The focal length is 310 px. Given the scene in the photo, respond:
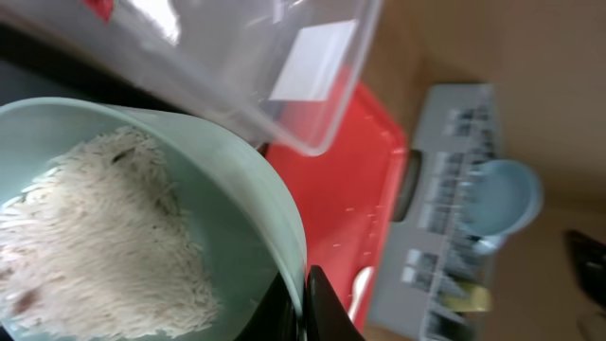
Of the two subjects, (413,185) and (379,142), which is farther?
(413,185)

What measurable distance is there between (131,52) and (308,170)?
0.703 ft

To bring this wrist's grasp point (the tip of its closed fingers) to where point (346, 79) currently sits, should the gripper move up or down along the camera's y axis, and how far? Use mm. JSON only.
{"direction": "up", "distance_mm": 104}

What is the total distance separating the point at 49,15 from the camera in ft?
0.57

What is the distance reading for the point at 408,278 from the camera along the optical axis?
1.623 ft

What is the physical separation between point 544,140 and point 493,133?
0.361ft

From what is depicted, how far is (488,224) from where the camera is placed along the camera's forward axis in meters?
0.65

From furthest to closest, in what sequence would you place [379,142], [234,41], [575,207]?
1. [575,207]
2. [379,142]
3. [234,41]

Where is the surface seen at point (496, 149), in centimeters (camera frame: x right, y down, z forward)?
(51.2, -5.9, 80.5)

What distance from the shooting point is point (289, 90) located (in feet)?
0.85

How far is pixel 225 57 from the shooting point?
26.5cm

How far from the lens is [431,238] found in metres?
0.50

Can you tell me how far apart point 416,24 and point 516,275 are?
2.800 ft

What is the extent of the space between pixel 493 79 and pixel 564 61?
108 mm

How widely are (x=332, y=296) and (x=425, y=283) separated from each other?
47.4cm

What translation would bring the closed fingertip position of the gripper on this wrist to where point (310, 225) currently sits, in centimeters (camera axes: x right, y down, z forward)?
(1.0, 3.3, 28.1)

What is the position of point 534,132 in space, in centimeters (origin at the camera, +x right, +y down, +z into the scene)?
(53.3, -9.1, 69.9)

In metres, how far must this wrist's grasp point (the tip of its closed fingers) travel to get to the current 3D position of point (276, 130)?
0.11

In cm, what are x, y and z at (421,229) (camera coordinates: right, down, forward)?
(20.0, 9.8, 51.5)

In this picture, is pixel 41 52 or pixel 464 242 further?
pixel 464 242

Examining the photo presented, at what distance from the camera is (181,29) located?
234mm

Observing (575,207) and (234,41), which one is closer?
(234,41)

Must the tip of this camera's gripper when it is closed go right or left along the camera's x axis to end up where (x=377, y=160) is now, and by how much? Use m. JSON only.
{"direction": "right", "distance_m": 0.118}

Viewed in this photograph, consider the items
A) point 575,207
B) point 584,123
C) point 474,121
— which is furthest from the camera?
point 575,207

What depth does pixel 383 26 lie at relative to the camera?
0.46m

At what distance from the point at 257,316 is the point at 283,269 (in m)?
0.01

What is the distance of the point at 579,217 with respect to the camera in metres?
0.94
